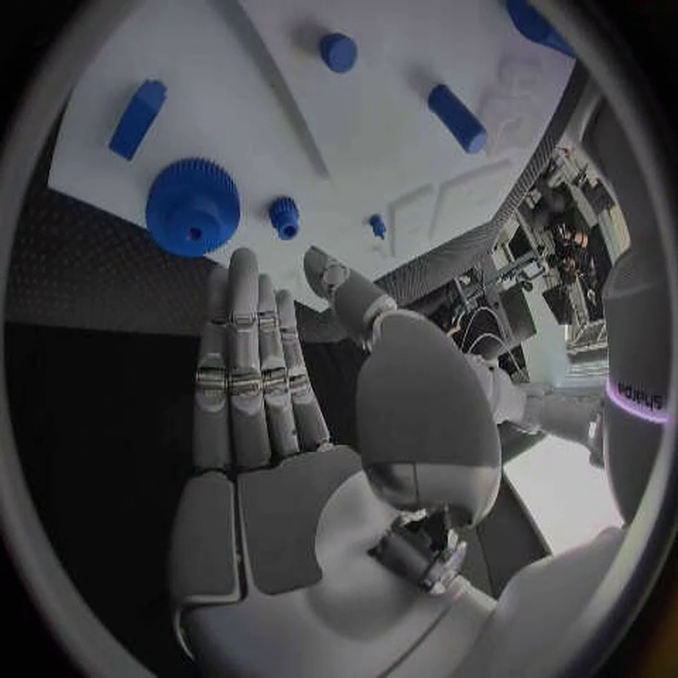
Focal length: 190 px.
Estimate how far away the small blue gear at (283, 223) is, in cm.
11.8
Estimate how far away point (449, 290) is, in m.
1.270
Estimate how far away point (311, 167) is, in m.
0.111
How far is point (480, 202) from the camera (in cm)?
20.5
